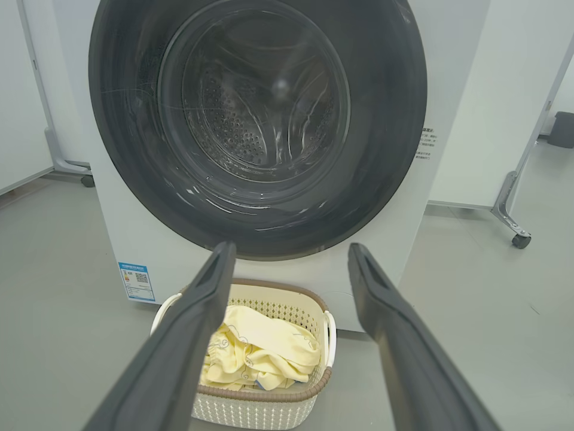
**Need depth of the surface at column 235, row 55 from the camera. Measure in m.**
0.431 m

**how far away is the surface at column 376, row 139 from the camera in this shot
Measure in m.**
0.405 m

**How far back from the lens is the surface at column 408, row 32? Measure in m.**
0.324 m

**Quick one: the surface at column 536, row 187 or the surface at column 457, row 69, which is farther out from the camera?**
the surface at column 536, row 187

**Depth of the surface at column 66, row 359 from the viewer? Measure in m.**
0.573 m

**Tell me how far into the scene the surface at column 255, row 274 sits, measured from the camera. Measure in m.**
0.592 m

**Can you estimate how far the surface at column 66, row 359 is from the surface at column 235, row 55? Measure in m.**
0.647 m

